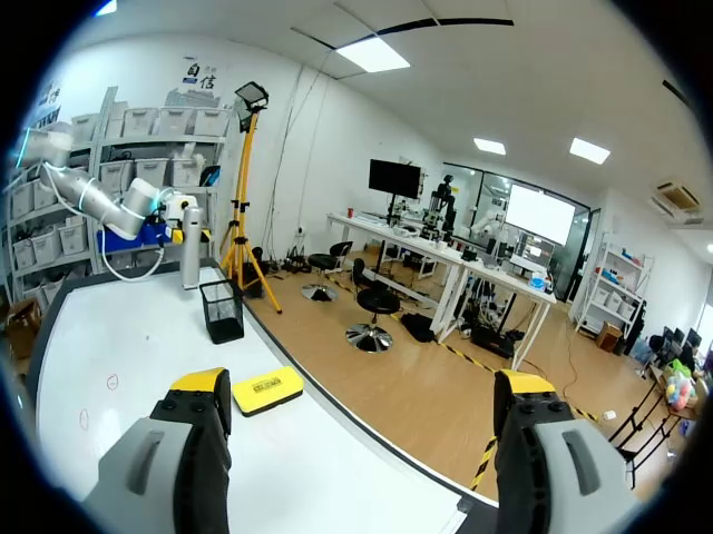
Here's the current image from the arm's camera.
In this picture, how far from the camera is the point at (322, 328) (meters)? Round it.
=> Close to 1.8 m.
camera to the point at (348, 107) distance pls
I need it in meters. Round it.
=> I'd say 2.8 m.
How much more depth does the point at (433, 172) have than the point at (291, 145) (meters)? Round it.
=> 2.7 m behind.
which one closer to camera, the point at (429, 150) or the point at (468, 268)?
=> The nearer one is the point at (468, 268).
What depth would a depth sensor at the camera report for the point at (465, 146) (meters)? Round it.
=> I'd estimate 4.2 m.
How much distance lies between the point at (348, 107) and the point at (291, 145), point to point (meters)? Round it.
=> Just about 1.1 m.
